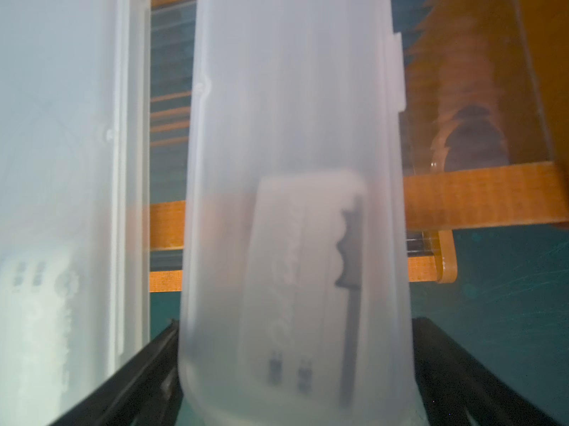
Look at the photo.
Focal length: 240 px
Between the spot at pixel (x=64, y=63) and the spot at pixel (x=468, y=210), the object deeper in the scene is the spot at pixel (x=64, y=63).
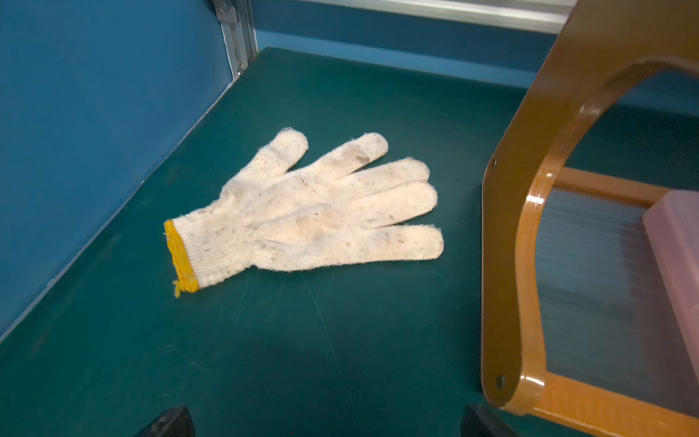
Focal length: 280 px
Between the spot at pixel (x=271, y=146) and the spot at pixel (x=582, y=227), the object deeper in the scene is the spot at pixel (x=271, y=146).
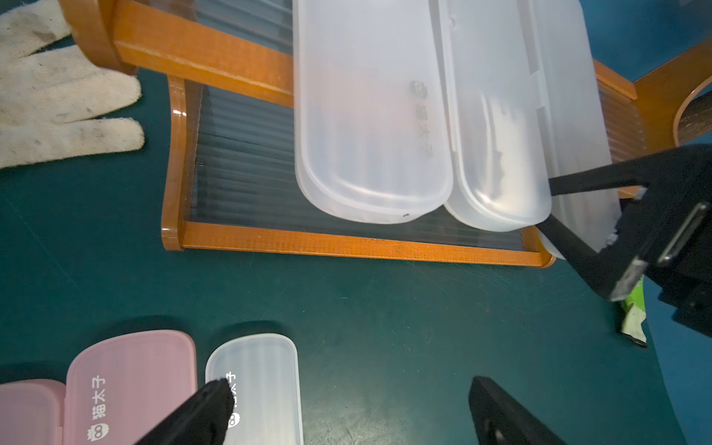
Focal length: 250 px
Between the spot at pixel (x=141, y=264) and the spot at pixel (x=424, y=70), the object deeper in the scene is the spot at pixel (x=141, y=264).
